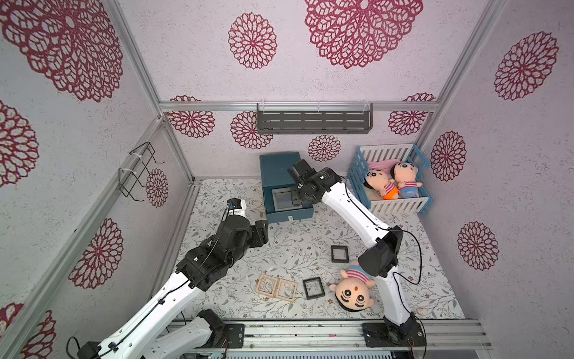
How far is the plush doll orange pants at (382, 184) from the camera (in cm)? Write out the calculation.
Edges: (365, 173), (398, 194)
Actual size ≈ 18.0 cm
Size in pixels = √((398 − 365)² + (194 − 173)²) = 39 px
Focal length ≈ 220 px
Distance = focal length × actual size / size in pixels = 220 × 18.0 / 39 = 101.5 cm
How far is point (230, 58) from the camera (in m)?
0.82
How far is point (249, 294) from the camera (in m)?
0.85
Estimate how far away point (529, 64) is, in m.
0.62
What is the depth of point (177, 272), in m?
0.46
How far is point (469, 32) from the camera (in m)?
0.77
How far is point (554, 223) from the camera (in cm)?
56.7
